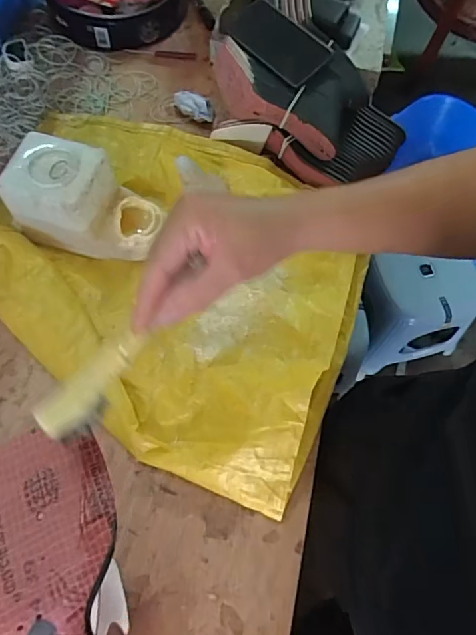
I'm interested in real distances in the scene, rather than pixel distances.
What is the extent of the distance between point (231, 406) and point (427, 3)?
159.8cm

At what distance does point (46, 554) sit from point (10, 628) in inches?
1.43

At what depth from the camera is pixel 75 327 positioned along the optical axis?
0.65 m

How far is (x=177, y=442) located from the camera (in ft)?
2.03

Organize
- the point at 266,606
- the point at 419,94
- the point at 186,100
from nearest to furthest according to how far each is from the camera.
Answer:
the point at 266,606
the point at 186,100
the point at 419,94

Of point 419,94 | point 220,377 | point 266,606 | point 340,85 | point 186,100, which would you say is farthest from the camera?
point 419,94

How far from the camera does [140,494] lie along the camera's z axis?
0.61 m

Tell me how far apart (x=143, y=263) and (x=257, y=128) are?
26.6 centimetres

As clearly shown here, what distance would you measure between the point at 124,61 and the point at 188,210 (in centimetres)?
71.4

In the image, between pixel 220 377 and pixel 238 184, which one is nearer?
pixel 220 377

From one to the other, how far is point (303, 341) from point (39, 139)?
17.49 inches

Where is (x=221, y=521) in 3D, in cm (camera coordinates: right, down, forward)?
(-1.9, 23.6, 60.4)

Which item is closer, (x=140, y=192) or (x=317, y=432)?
(x=317, y=432)

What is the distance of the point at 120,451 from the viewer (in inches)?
24.62

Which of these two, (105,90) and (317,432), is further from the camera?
(105,90)

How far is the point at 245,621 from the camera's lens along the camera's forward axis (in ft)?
1.86

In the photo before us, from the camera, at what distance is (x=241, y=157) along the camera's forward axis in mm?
740

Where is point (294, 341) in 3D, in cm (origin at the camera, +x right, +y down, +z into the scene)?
(7.5, 2.9, 66.0)

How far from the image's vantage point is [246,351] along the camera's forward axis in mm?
665

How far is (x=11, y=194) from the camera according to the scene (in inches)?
24.88

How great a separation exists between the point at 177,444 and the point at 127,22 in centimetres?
71.5

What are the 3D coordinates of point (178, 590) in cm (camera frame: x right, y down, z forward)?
(-6.6, 29.7, 57.4)

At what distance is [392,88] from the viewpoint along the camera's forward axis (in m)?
1.70
